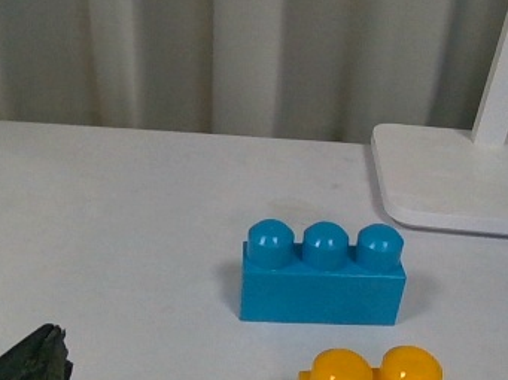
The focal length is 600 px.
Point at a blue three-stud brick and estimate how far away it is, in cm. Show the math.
Pixel: (316, 280)
Endpoints: (243, 269), (405, 276)
Apparent size = sqrt((405 - 243)^2 + (276 - 269)^2) = 162 px
Actual size: about 9.7 cm
Distance from the camera = focal length * actual size / apparent size = 600 * 9.7 / 162 = 35.9 cm
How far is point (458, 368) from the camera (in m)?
0.348
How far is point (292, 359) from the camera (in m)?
0.348
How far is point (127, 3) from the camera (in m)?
0.579
